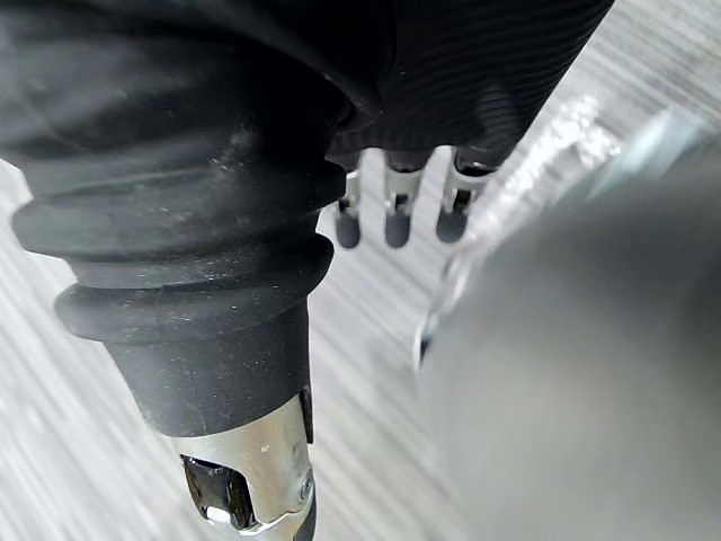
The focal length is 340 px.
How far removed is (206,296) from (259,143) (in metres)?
0.03

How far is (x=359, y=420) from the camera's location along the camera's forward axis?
0.61 metres

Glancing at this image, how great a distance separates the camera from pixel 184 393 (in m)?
0.07

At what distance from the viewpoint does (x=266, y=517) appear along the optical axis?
87 millimetres

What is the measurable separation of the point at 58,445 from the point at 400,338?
0.93 meters

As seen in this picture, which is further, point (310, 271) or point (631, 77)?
point (631, 77)

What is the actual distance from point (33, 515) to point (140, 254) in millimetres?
1380

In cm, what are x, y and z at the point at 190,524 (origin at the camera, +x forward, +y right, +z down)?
(74.8, -35.4, 53.3)

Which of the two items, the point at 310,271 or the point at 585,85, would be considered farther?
the point at 585,85

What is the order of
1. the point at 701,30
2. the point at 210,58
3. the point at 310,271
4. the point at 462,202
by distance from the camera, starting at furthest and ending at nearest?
the point at 701,30 > the point at 462,202 > the point at 310,271 > the point at 210,58

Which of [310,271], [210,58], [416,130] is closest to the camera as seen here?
[210,58]

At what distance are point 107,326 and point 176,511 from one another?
3.034ft

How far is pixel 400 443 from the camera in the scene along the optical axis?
59.5 centimetres

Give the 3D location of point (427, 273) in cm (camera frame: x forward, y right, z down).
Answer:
(56.0, 12.6, -1.7)

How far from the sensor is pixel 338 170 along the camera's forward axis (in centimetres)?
7.5

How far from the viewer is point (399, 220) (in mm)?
179

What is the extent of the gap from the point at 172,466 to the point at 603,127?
104.6 centimetres

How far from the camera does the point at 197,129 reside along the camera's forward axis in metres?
0.05

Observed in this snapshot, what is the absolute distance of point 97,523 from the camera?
2.761 ft

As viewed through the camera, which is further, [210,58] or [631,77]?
[631,77]

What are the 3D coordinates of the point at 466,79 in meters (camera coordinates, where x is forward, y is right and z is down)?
(0.081, 0.027, -0.049)

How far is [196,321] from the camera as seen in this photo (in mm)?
62

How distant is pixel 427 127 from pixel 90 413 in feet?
3.36
